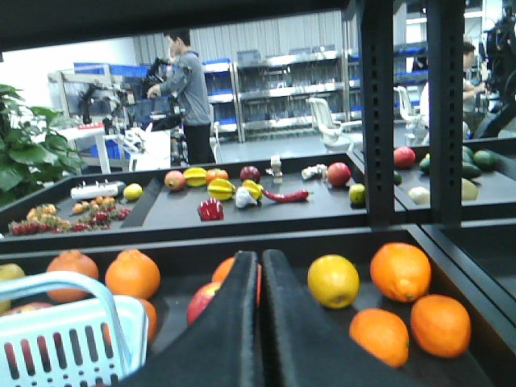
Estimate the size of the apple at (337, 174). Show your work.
Actual size ~ 7.3 cm
Edges: (327, 174), (351, 174)
Size in pixels = 351 - 327 = 24 px
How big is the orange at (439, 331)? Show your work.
Actual size ~ 7.6 cm
Edges: (437, 355), (444, 296)
Size in pixels = sqrt((444 - 437)**2 + (355 - 296)**2) = 59 px
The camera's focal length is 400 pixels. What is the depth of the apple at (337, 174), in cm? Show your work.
Depth = focal length * actual size / size in pixels = 400 * 7.3 / 24 = 121.7 cm
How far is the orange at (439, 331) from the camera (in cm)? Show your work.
Depth = focal length * actual size / size in pixels = 400 * 7.6 / 59 = 51.5 cm
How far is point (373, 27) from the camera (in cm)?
71.4
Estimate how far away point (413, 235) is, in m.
0.76
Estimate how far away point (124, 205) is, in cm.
139.4
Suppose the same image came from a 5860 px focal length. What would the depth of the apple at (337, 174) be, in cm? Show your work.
Depth = focal length * actual size / size in pixels = 5860 * 7.3 / 24 = 1782.4 cm
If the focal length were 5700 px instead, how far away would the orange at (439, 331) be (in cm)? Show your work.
Depth = focal length * actual size / size in pixels = 5700 * 7.6 / 59 = 734.2 cm
